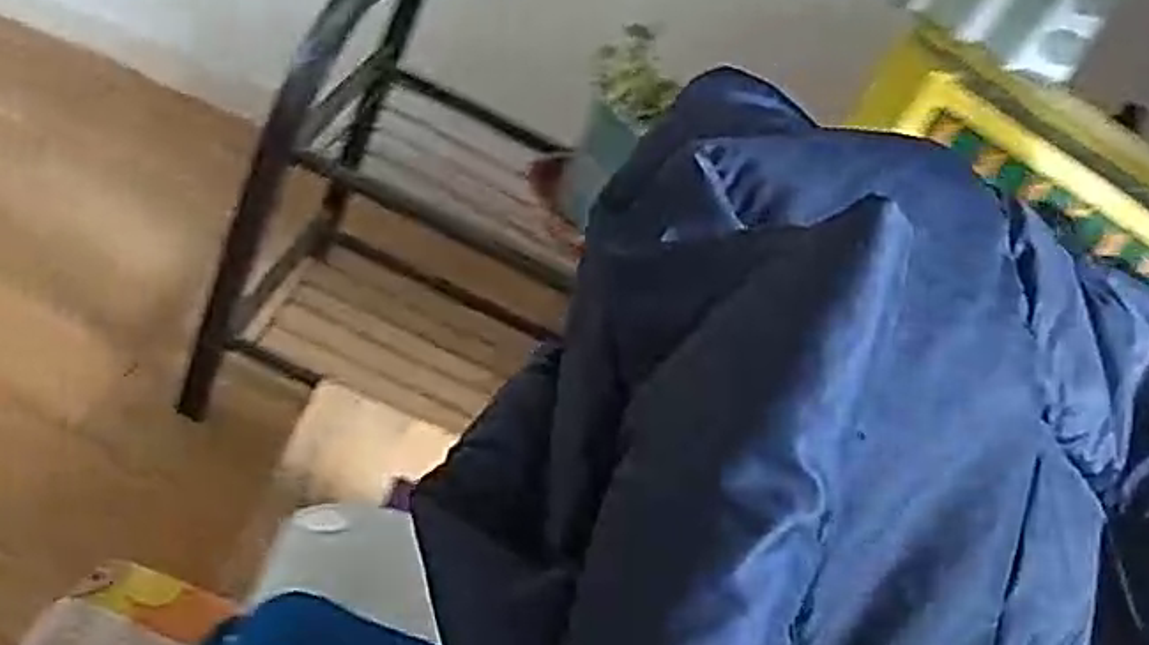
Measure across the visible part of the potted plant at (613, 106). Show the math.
Real size ≈ 13.0 cm
Opposite edges: (559, 182), (657, 47)
Size in the image = √((657 - 559)² + (182 - 47)²) = 167 px
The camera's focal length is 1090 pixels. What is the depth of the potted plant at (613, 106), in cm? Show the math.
Depth = focal length × real size / size in the image = 1090 × 13.0 / 167 = 84.9 cm
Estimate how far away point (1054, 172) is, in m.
0.695
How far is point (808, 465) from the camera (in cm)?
9.4
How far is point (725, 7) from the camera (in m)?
0.976
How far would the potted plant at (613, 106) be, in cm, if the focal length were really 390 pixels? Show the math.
Depth = focal length × real size / size in the image = 390 × 13.0 / 167 = 30.4 cm
